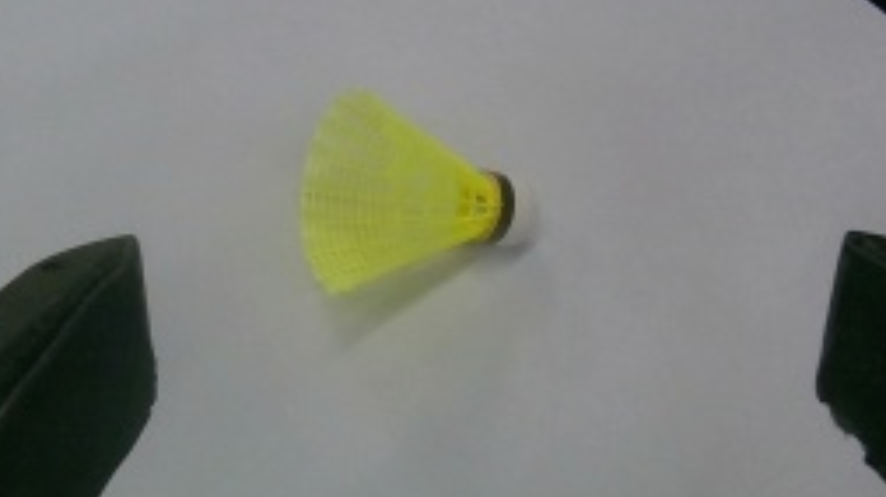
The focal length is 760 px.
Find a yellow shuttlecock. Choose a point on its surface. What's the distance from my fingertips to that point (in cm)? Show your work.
Where the fingertips would meet: pixel (475, 270), depth ≈ 11.4 cm
Yellow shuttlecock: pixel (365, 211), depth ≈ 26.3 cm
Forward = object depth - fingertip depth = 26.3 - 11.4 = 14.9 cm
Right of the fingertips ≈ -2.5 cm
Down from the fingertips ≈ -1.0 cm
Straight-line distance = √(forward² + right² + down²) = √(14.9² + (-2.5)² + (-1.0)²) = 15.1 cm
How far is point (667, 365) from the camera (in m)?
0.274
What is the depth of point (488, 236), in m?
0.268
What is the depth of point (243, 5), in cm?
32.2
